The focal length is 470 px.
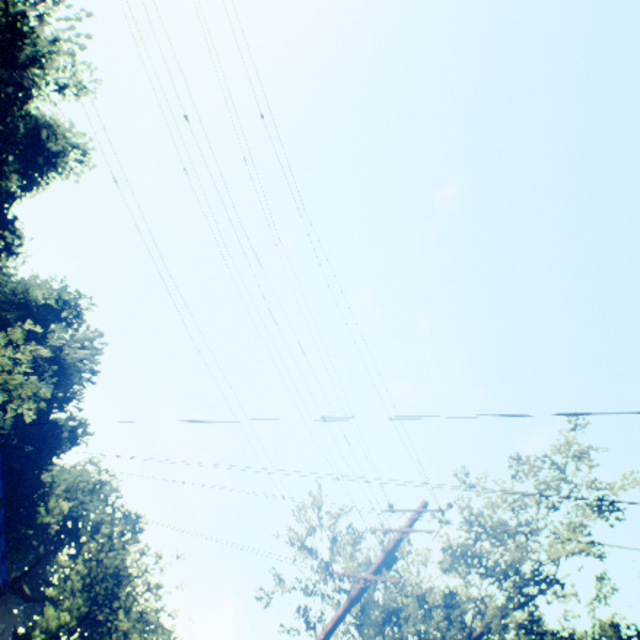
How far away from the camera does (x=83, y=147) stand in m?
66.7

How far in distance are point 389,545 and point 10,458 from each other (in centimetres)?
5687

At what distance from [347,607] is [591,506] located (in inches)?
454

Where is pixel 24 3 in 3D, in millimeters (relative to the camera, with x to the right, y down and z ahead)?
(-26882, -28221, 46072)

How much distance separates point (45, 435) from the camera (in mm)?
62632

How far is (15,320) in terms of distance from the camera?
215 feet

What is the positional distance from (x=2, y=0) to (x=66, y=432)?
50494 mm

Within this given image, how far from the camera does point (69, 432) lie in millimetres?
67384

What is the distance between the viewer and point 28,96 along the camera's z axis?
5741 centimetres

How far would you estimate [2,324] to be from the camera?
6579cm

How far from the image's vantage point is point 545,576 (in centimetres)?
1296

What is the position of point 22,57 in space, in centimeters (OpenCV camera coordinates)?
(-2787, -2409, 4695)

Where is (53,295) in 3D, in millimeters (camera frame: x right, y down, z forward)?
(-41506, -3213, 73652)

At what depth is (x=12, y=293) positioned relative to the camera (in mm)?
72236

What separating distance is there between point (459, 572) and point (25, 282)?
7425 cm

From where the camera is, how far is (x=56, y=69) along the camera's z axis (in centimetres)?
6382
